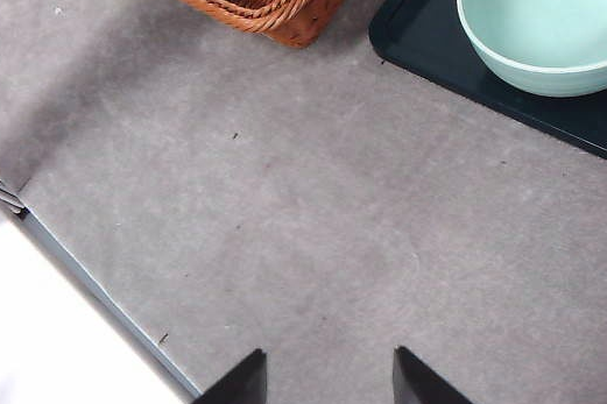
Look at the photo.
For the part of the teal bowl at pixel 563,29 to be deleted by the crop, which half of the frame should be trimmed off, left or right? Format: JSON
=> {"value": "right"}
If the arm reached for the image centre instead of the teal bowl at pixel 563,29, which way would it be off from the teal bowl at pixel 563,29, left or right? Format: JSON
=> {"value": "left"}
